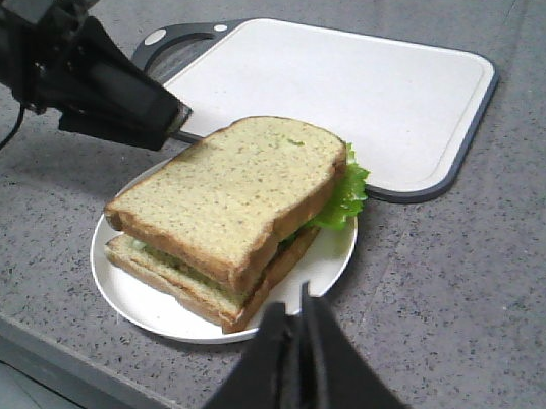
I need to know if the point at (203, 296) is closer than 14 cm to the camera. no
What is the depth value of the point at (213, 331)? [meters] 0.311
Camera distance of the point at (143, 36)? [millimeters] 632
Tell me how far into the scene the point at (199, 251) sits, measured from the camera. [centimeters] 27.8
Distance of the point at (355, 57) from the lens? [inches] 21.2
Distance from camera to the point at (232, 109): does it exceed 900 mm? no
